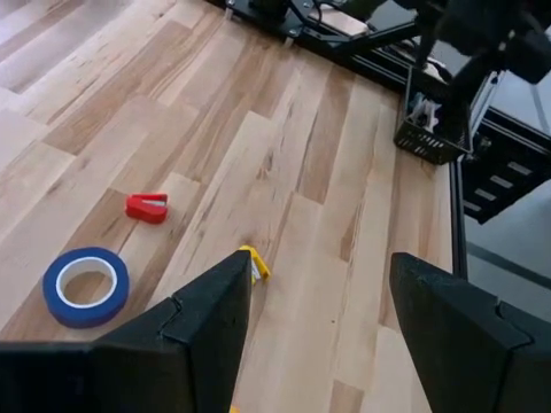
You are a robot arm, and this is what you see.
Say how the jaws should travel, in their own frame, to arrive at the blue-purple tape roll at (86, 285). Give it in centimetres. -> 18.3 centimeters to the left, 11.3 centimeters down and 17.7 centimeters forward
